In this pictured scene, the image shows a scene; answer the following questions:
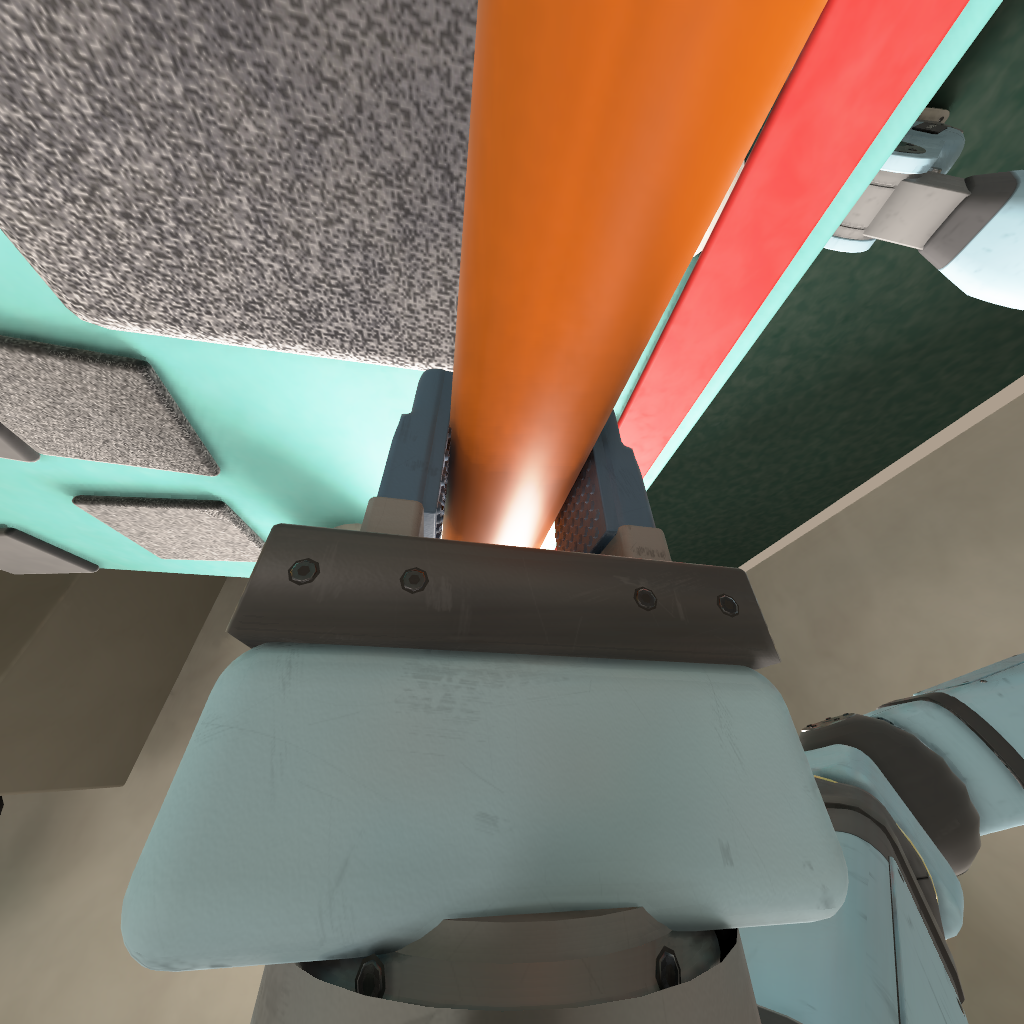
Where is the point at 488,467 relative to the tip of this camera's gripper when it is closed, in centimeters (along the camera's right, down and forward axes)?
(-0.5, 1.9, -3.9)

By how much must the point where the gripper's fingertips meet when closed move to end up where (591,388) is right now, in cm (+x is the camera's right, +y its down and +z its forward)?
(1.6, 0.6, -5.8)

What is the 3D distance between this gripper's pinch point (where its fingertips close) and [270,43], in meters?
0.31

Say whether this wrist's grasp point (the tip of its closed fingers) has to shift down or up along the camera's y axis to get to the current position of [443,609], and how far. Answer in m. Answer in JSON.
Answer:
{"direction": "down", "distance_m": 0.046}

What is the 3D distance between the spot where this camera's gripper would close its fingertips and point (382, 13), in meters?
0.28

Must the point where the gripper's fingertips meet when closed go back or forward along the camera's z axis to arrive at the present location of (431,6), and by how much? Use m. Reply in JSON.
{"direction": "forward", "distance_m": 0.080}

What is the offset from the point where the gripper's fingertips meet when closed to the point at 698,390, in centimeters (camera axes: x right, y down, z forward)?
(24.5, -13.0, 34.7)

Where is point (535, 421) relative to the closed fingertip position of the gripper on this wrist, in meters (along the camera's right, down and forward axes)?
(0.005, 0.011, -0.053)

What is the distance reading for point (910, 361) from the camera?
1.30 m

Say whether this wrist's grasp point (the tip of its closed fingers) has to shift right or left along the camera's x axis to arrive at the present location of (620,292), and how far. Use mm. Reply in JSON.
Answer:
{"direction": "right", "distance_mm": 17}

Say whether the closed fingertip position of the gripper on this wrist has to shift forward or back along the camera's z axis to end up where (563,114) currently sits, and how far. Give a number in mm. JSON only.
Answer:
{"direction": "back", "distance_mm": 87}

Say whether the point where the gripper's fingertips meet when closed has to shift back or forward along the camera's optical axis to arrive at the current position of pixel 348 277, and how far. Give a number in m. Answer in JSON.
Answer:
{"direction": "forward", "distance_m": 0.197}

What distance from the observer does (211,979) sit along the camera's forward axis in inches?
60.26

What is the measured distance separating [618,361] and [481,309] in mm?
26

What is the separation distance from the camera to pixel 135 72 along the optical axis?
0.23 metres

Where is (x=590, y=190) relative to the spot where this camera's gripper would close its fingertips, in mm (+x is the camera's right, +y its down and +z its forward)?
(10, -10, -83)

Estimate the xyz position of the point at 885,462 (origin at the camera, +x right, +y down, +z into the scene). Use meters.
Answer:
(1.782, -0.236, 1.729)

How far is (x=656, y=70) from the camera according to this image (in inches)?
1.45

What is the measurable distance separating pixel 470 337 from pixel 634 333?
30 mm

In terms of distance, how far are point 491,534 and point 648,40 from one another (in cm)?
9.6
